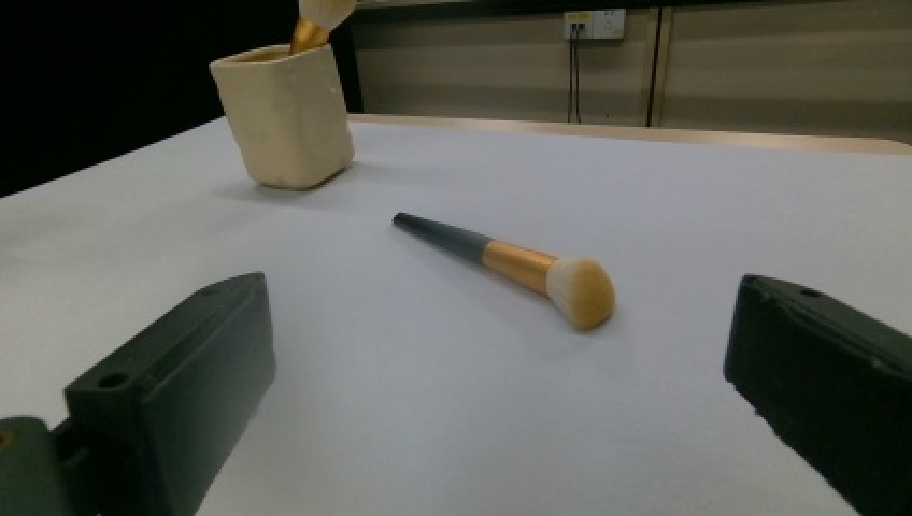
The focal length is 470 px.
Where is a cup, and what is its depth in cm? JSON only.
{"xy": [280, 89], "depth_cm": 36.0}
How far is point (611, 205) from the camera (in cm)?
32.8
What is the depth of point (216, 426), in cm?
7.0
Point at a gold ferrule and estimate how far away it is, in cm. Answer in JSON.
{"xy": [523, 263], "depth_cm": 25.1}
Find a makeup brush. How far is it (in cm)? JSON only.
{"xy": [571, 280], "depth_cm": 22.3}
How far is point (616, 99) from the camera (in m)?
1.430
